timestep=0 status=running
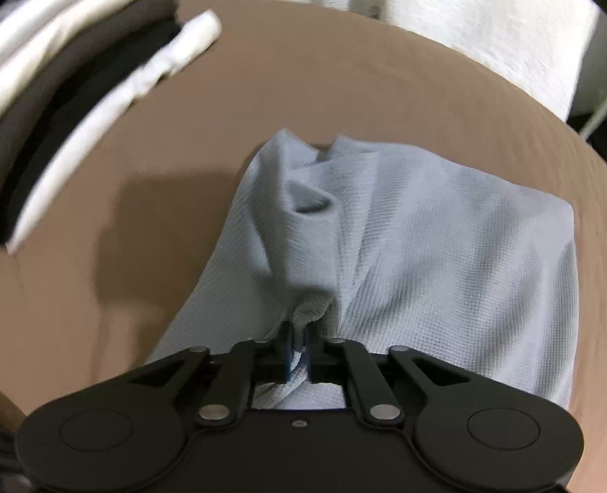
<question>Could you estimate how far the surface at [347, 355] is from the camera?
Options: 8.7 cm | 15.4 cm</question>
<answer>8.7 cm</answer>
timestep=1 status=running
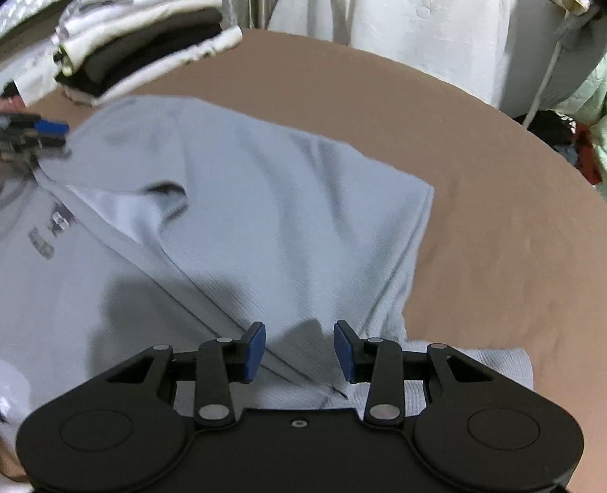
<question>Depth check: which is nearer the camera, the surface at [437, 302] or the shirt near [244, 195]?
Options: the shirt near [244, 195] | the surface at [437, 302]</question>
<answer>the surface at [437, 302]</answer>
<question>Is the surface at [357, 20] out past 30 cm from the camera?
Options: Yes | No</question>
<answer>Yes</answer>
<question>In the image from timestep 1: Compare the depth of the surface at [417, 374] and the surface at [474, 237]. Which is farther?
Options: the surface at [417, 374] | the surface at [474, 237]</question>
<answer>the surface at [474, 237]</answer>
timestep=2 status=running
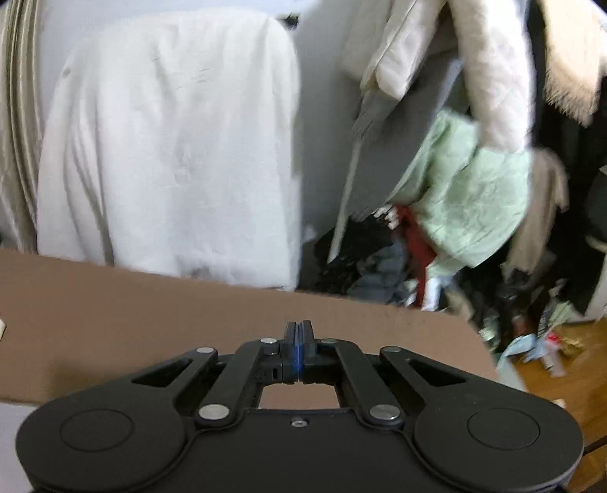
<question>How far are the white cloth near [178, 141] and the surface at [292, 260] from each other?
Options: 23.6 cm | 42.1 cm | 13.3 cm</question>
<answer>42.1 cm</answer>
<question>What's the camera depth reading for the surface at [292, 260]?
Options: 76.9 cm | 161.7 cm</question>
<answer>76.9 cm</answer>
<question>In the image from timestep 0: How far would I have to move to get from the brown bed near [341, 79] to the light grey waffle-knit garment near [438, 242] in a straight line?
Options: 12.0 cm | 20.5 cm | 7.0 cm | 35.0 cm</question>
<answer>20.5 cm</answer>
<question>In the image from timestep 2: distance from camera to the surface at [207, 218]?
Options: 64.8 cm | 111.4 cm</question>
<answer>64.8 cm</answer>
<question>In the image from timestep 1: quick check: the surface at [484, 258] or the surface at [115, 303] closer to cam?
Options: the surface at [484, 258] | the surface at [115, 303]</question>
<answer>the surface at [115, 303]</answer>
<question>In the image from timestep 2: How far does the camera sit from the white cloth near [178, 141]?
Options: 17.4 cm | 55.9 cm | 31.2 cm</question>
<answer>55.9 cm</answer>
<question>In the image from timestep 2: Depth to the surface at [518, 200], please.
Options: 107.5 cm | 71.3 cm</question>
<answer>71.3 cm</answer>
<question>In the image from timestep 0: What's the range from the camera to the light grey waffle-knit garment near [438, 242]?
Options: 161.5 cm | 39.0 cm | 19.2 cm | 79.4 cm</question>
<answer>19.2 cm</answer>
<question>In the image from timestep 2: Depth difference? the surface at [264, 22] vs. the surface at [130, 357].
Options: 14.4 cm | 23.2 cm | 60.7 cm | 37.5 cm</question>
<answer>14.4 cm</answer>
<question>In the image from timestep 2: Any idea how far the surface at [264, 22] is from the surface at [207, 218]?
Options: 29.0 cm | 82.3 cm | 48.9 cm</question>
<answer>48.9 cm</answer>
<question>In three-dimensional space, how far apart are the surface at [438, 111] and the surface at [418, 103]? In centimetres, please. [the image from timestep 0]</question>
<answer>2.3 cm</answer>
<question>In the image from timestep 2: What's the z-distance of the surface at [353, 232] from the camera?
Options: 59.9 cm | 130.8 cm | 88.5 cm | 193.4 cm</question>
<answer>88.5 cm</answer>
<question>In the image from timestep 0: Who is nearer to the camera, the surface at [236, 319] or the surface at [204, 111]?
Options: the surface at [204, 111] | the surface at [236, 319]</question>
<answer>the surface at [236, 319]</answer>
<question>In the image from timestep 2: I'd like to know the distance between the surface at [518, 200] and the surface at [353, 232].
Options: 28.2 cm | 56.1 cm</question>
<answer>56.1 cm</answer>
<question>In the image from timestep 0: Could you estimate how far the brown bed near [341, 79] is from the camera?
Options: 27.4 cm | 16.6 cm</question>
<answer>27.4 cm</answer>
